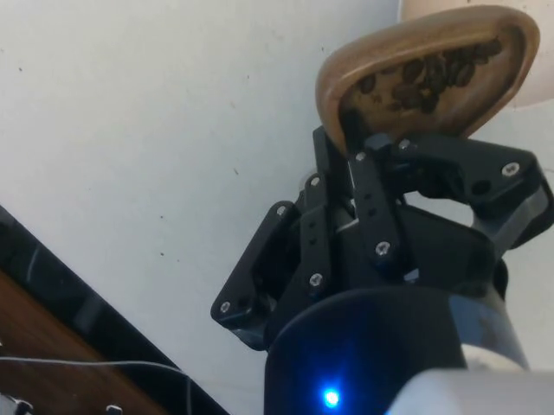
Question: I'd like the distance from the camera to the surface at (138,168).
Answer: Roughly 19.9 inches from the viewpoint.

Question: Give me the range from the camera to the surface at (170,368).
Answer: The camera is 33.7 inches from the surface at (170,368).

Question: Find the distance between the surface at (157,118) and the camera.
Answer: I'd say 18.0 inches.

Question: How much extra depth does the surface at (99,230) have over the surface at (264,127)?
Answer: The surface at (99,230) sits 6.0 inches further back.

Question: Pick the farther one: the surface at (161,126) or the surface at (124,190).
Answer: The surface at (124,190) lies farther out.

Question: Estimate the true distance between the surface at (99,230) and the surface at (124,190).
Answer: roughly 3.3 inches

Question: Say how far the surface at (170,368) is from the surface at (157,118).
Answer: About 20.6 inches.

